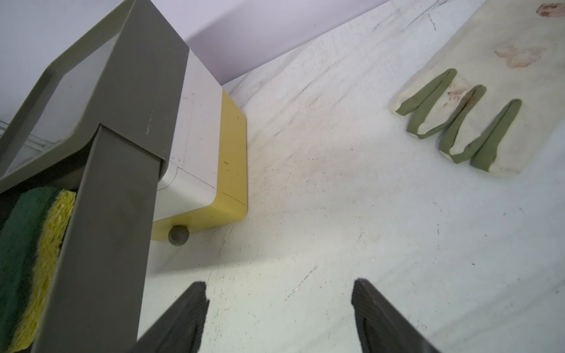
Operator: distance from camera to the tabletop at [304, 217], in mm? Reply in plain English.
Robot: The distance from the camera to the tabletop at [304, 217] is 279 millimeters.
Operator: Report the depth value at the surface at [448, 287]. Measure in mm. Reply in plain English.
Robot: From the viewpoint of this photo, the surface at [448, 287] is 197 millimeters away.
Operator: Tell me the distance from the viewpoint to the surface at [248, 35]. Measure in mm. Reply in plain English.
Robot: The range from the camera to the surface at [248, 35] is 422 millimeters.
